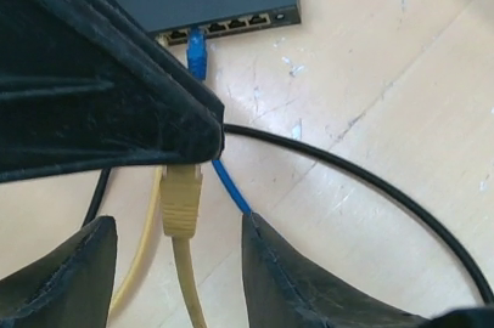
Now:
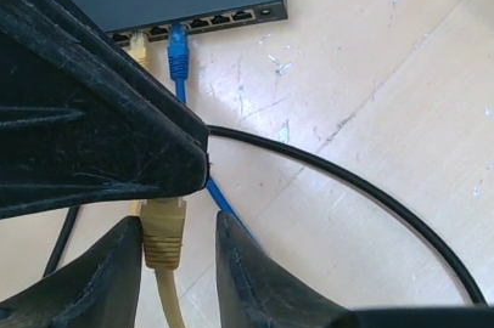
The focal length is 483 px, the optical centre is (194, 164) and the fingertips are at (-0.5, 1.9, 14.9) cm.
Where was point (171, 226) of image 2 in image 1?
[188, 194]
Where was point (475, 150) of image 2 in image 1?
[481, 146]
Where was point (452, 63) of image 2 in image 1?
[459, 64]
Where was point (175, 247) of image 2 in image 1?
[192, 215]
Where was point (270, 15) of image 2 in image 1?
[284, 19]
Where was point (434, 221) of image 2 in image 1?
[442, 215]
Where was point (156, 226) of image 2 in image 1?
[174, 194]
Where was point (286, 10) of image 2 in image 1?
[299, 15]
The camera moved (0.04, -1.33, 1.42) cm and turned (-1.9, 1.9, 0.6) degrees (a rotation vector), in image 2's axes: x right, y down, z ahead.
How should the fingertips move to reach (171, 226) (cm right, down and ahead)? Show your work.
Same point in image 1: (188, 194)
Lens distortion: small
Without the rotation = (188, 194) rotated by (1.9, -1.9, -0.6) degrees = (172, 178)
Disparity in y = 178 - 226 = -48 px
Pixels from centre = 178 - 164 = 14 px
Depth = (focal length * move down - pixels from centre * move ahead) / disparity = (483 * (-1.33) - 14 * 1.42) / (-48) = (-642.39 - 19.88) / (-48) = -662.27 / (-48) = 13.8 cm
Right of the camera = (x - centre x) * depth / focal length = (171 - 194) * 13.8 / 483 = -0.7 cm
Down from the camera = (y - centre y) * depth / focal length = (226 - 164) * 13.8 / 483 = 1.8 cm
From the fingertips = (right, down, depth) - fingertips = (-0.7, 1.8, 13.8) - (-0.5, 1.9, 14.9) = (-0.2, -0.1, -1.1) cm
Would the fingertips close on that exact spot? yes
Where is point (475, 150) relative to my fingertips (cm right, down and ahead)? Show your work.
Same point in image 1: (481, 146)
Lens distortion: small
Without the rotation = (481, 146) rotated by (1.9, -1.9, -0.6) degrees = (460, 128)
Disparity in y = 128 - 150 = -22 px
Pixels from centre = 128 - 164 = -36 px
Depth = (focal length * move down - pixels from centre * move ahead) / disparity = (483 * (-1.33) - (-36) * 1.42) / (-22) = (-642.39 - (-51.12)) / (-22) = -591.27 / (-22) = 26.9 cm
Right of the camera ~ 15.8 cm
Down from the camera ~ -0.8 cm
From the fingertips = (right, down, depth) - fingertips = (15.8, -0.8, 26.9) - (-0.5, 1.9, 14.9) = (16.3, -2.7, 12.0) cm
Would the fingertips close on that exact spot? no
